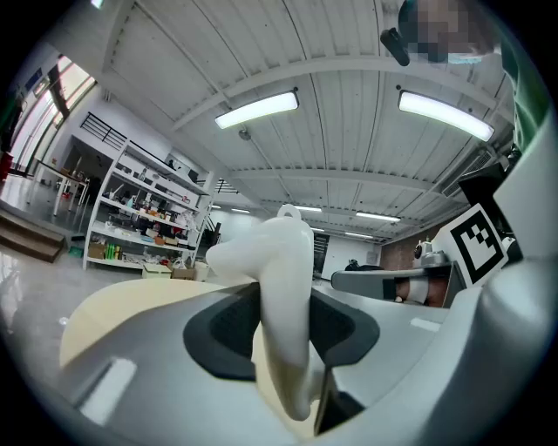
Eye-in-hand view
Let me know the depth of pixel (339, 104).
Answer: About 1.186 metres.
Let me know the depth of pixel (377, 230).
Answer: About 4.746 metres.
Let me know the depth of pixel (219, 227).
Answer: About 5.588 metres.
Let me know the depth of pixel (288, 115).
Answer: About 1.550 metres.
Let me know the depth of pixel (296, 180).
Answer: About 3.270 metres.
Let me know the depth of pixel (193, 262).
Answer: About 2.378 metres.
